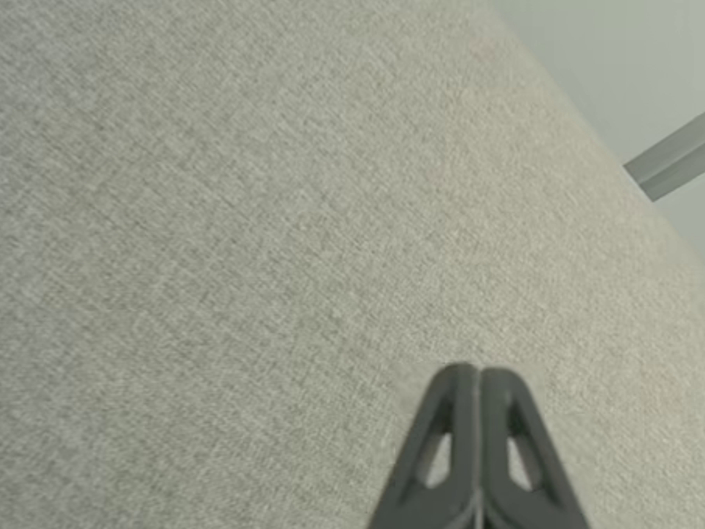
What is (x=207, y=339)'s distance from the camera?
183 millimetres

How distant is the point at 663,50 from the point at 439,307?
21.53 inches

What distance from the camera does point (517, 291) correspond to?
27.4 centimetres

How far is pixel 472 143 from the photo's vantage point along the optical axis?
0.995 ft

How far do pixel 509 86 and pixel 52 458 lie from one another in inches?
10.98

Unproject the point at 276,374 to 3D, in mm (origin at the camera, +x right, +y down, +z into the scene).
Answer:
(-19, 28, 190)

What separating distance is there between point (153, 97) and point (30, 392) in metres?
0.087

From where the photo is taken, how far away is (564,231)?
0.324m

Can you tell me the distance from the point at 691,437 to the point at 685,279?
13.2 cm

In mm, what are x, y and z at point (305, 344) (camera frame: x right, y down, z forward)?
(-12, 21, 201)

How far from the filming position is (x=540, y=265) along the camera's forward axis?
0.295 metres

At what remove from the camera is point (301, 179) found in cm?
22.8

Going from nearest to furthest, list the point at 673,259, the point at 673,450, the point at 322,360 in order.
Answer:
the point at 322,360, the point at 673,450, the point at 673,259

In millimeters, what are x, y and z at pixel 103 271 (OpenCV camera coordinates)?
(-54, 2, 175)

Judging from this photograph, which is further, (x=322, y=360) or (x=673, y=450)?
(x=673, y=450)

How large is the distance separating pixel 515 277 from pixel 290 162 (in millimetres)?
99

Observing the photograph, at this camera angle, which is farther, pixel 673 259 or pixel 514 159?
pixel 673 259

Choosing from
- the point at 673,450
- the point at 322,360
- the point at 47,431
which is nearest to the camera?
the point at 47,431

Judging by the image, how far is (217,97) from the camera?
0.729 feet

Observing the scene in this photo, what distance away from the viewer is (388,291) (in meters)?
0.229

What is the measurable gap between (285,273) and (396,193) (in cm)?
6.2

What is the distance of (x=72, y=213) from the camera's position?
0.580 feet
